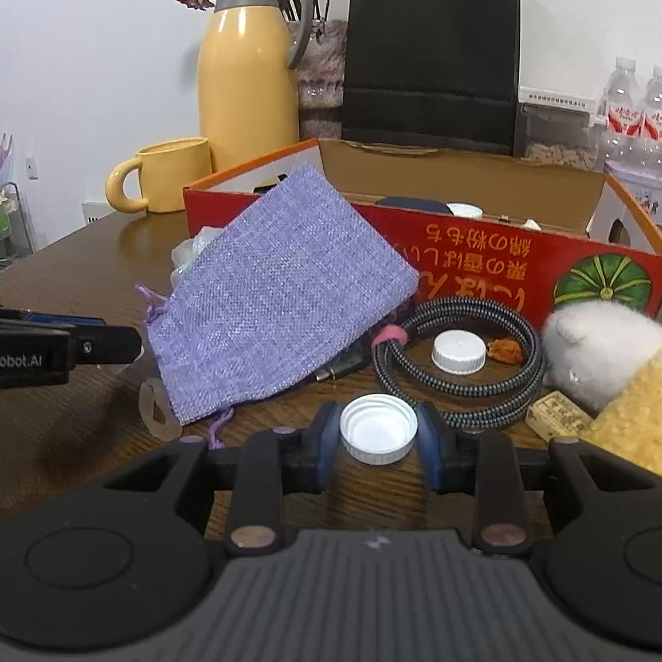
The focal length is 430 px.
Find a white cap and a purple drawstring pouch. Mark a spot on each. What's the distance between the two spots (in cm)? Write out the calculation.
White cap: pixel (459, 352), depth: about 22.4 cm
Purple drawstring pouch: pixel (297, 277), depth: about 21.8 cm
Difference in the image plane: about 9.4 cm
Depth difference = 22.4 - 21.8 = 0.6 cm
Straight-line distance = sqrt(difference in the image plane^2 + depth difference^2) = sqrt(9.4^2 + 0.6^2) = 9.4 cm
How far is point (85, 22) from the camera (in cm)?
77.9
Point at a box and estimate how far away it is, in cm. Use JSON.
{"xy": [596, 245], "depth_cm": 20.8}
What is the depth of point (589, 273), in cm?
21.7
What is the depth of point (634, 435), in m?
0.121
